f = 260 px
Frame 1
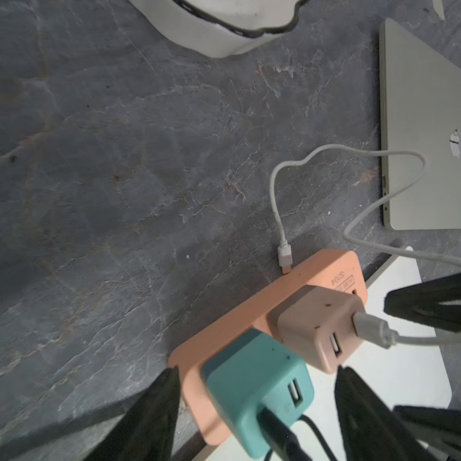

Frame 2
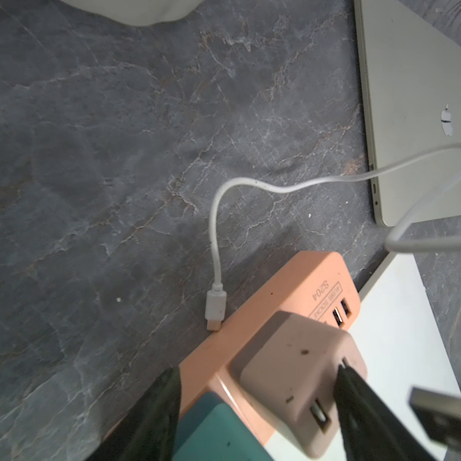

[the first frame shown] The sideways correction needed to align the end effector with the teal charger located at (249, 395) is 0.003 m left.
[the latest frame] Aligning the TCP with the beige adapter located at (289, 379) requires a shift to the right.
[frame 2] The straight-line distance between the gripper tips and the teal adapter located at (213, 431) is 0.024 m.
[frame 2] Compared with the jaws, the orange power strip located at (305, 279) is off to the right.
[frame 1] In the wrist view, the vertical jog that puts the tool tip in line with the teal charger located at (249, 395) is 0.020 m down.
